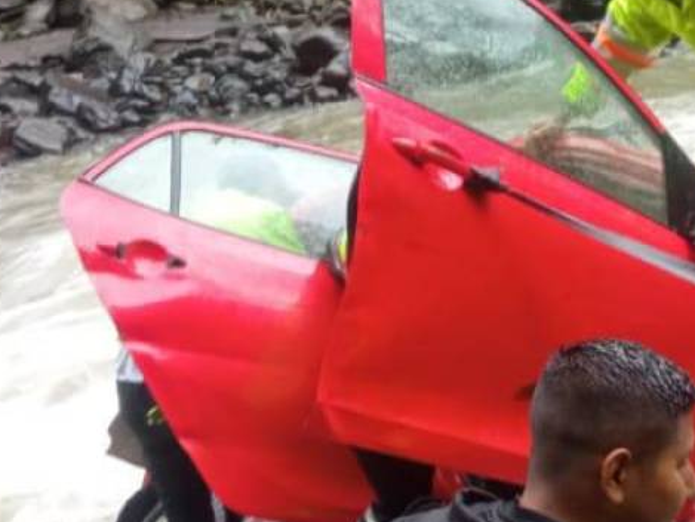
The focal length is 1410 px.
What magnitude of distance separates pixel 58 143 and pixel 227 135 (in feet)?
28.5

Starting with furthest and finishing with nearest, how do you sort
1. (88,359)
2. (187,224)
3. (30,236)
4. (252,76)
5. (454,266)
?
(252,76) > (30,236) > (88,359) > (187,224) > (454,266)

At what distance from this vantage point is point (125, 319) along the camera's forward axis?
11.5 ft

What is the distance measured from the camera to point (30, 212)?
1082cm

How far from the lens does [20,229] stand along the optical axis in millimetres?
10371

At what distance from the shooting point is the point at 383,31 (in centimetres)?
307

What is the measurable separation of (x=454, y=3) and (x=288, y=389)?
0.99 m

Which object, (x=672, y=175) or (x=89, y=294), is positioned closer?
(x=672, y=175)

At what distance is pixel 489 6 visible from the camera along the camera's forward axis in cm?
342

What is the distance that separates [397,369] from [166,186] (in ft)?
4.27

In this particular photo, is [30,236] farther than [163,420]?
Yes

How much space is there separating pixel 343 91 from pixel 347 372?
1035 cm

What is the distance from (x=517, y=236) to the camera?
3.08 meters

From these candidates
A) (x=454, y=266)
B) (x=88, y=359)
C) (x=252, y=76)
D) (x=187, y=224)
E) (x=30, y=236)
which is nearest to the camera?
(x=454, y=266)

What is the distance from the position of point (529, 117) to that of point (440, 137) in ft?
1.11

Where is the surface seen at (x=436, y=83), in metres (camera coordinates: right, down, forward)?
(0.20, -0.40, 3.16)

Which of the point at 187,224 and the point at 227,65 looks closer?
the point at 187,224

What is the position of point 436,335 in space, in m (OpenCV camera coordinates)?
(0.20, 0.17, 3.12)

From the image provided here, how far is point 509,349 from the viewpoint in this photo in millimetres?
3129

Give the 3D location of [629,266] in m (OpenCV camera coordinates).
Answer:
(0.64, 0.01, 3.14)

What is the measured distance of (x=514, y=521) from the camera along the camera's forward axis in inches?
64.2

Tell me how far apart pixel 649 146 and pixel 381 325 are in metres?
0.87

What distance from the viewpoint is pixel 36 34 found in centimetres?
1520
